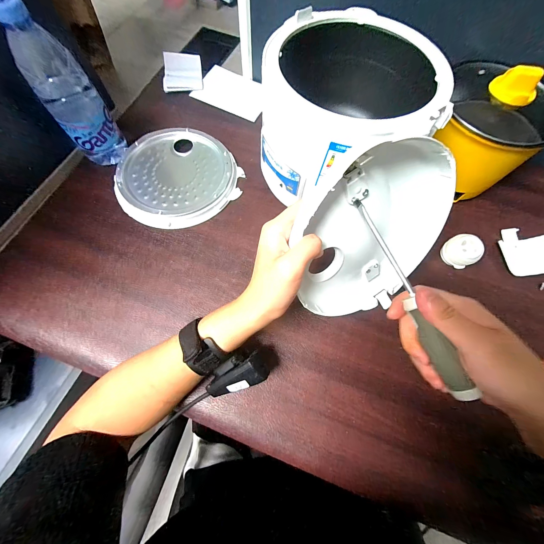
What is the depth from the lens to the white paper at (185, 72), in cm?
50.9
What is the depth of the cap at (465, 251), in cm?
36.8
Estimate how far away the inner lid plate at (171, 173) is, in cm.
41.2
